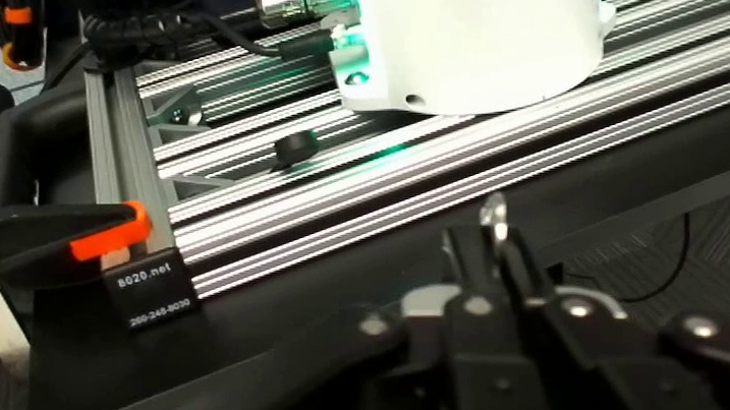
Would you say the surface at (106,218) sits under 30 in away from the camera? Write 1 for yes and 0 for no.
1
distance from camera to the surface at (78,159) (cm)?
About 54.5 cm.
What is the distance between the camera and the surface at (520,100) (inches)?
The surface at (520,100) sits about 16.1 in away.
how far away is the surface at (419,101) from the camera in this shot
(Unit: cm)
42.5 cm from the camera.
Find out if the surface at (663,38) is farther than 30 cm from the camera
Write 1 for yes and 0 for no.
1
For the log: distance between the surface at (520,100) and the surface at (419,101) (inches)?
Around 2.2 in, point to point.
